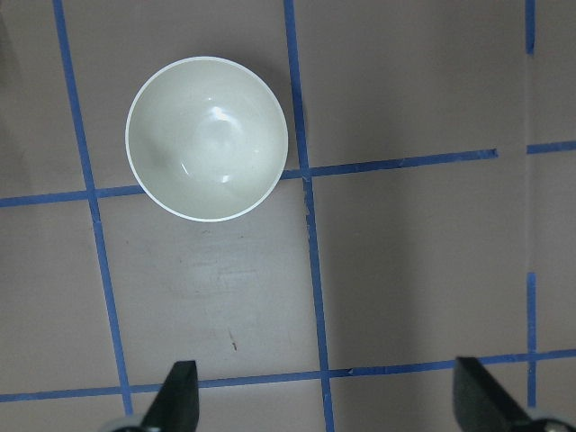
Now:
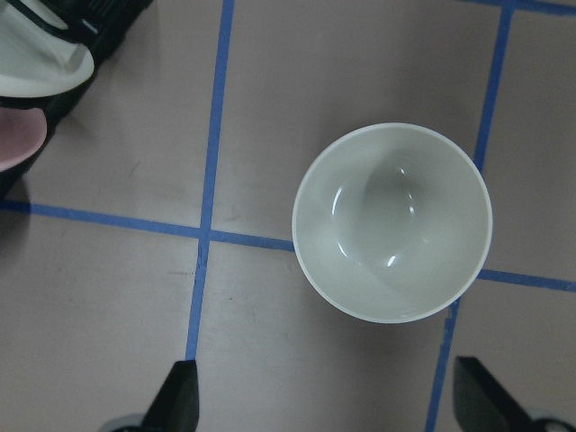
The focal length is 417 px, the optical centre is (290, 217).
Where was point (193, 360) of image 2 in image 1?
[112, 299]
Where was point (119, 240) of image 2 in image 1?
[27, 216]
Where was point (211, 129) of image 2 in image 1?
[72, 107]
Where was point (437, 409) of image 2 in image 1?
[320, 293]
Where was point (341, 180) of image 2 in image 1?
[186, 122]
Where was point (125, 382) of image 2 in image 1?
[64, 330]
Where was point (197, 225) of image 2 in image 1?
[83, 188]
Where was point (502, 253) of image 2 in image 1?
[334, 149]
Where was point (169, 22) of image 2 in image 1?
[15, 30]
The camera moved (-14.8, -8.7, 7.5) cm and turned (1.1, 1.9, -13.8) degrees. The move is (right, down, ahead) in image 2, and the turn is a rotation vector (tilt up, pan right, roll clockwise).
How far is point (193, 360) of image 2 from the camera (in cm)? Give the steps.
In image 1: (112, 299)
Lens distortion: small
Corrected for the turn = (112, 299) rotated by (-1.1, -1.9, 13.8) degrees = (79, 261)
Parallax in x = 79 − 193 = -114 px
Pixels from centre = 79 − 290 = -211 px
Depth = (focal length × move right − pixels from centre × move ahead) / parallax = (417 × (-14.8) − (-211) × 7.5) / (-114) = (-6171.6 − (-1582.5)) / (-114) = -4589.1 / (-114) = 40.3 cm
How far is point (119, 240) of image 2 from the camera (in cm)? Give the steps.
In image 1: (27, 216)
Lens distortion: small
Corrected for the turn = (27, 216) rotated by (-1.1, -1.9, 13.8) degrees = (15, 158)
Parallax in x = 15 − 119 = -104 px
Pixels from centre = 15 − 290 = -275 px
Depth = (focal length × move right − pixels from centre × move ahead) / parallax = (417 × (-14.8) − (-275) × 7.5) / (-104) = (-6171.6 − (-2062.5)) / (-104) = -4109.1 / (-104) = 39.5 cm
